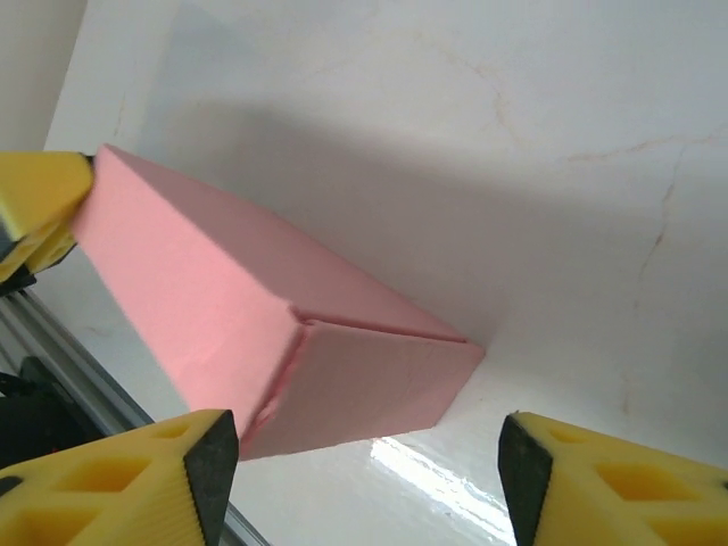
Q: distance between the spot at pixel 679,476 and the spot at pixel 52,423 (inches)? A rough figure will do. Digits only. -> 18
Report the depth value at the spot at pixel 562,370. [inches] A rough figure will do. Digits only. -> 6
Find the depth of the spot at pixel 179,518. [inches] A rough figure will do. Digits only. -> 3
Camera-to-spot at pixel 52,423 range (inches)? A rough figure will do. Digits only. -> 15
Need depth of the spot at pixel 50,217 from the camera. [inches] A rough figure will do. Digits only. -> 7
From where this photo was taken, how far away is the spot at pixel 64,413 (inches)? A rough figure will do. Digits only. -> 15
Say whether the spot at pixel 679,476 is located less than 4 inches from the camera that shot this. -> Yes.
Would you say the spot at pixel 446,166 sits under 19 inches away from the camera? -> Yes.
